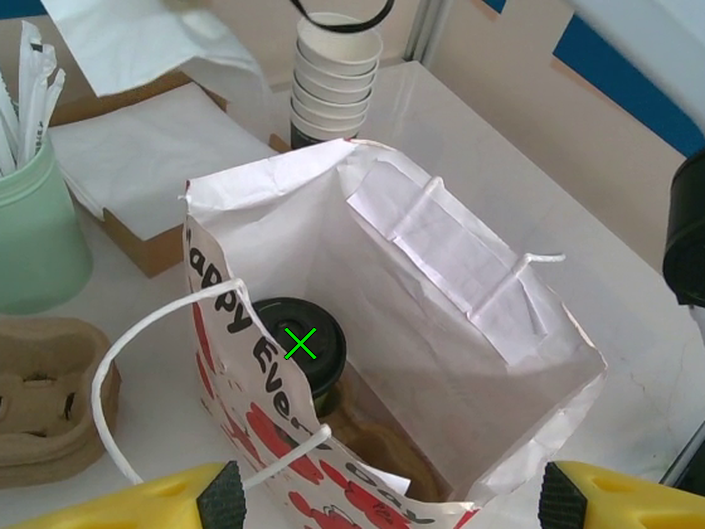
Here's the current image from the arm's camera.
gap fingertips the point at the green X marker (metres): 0.27
